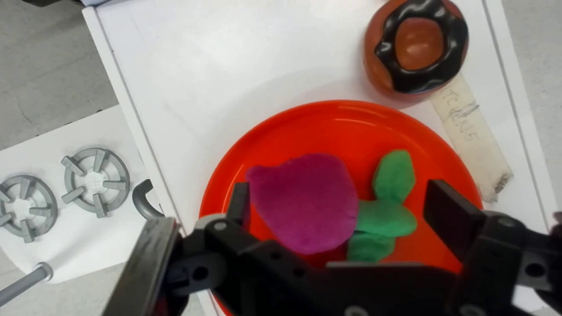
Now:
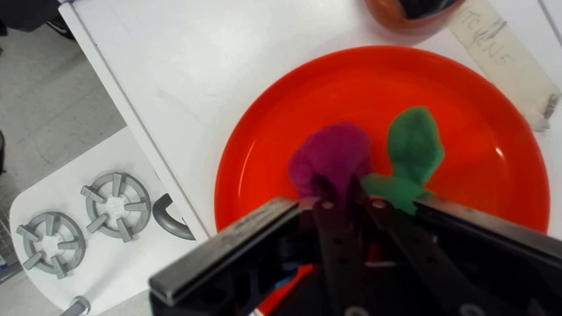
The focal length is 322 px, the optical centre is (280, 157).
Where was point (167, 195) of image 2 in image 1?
[148, 180]
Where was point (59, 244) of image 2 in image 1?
[30, 208]
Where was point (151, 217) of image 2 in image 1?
[128, 198]
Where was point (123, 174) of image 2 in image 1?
[107, 151]
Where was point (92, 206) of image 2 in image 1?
[71, 177]
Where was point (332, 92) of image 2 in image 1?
[321, 136]
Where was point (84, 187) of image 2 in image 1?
[65, 157]
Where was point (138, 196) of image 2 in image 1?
[118, 175]
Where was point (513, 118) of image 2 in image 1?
[468, 190]
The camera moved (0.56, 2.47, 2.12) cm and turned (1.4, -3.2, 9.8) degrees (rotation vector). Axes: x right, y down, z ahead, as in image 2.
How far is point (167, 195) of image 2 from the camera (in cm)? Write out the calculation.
Match in image 1: (148, 180)
Lens distortion: small
Without the rotation = (148, 180) rotated by (-1.4, 3.2, -9.8) degrees = (174, 208)
Parallax in y = 208 - 195 = 13 px
Pixels from centre = 208 - 157 = 51 px
Depth = (focal length * move down - pixels from centre * move ahead) / parallax = (322 * 2.47 - 51 * 2.12) / 13 = (795.34 - 108.12) / 13 = 687.22 / 13 = 52.9 cm
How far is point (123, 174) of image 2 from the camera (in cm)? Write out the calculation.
Match in image 1: (107, 151)
Lens distortion: small
Without the rotation = (107, 151) rotated by (-1.4, 3.2, -9.8) degrees = (131, 186)
Parallax in y = 186 - 174 = 12 px
Pixels from centre = 186 - 157 = 29 px
Depth = (focal length * move down - pixels from centre * move ahead) / parallax = (322 * 2.47 - 29 * 2.12) / 12 = (795.34 - 61.48) / 12 = 733.86 / 12 = 61.2 cm
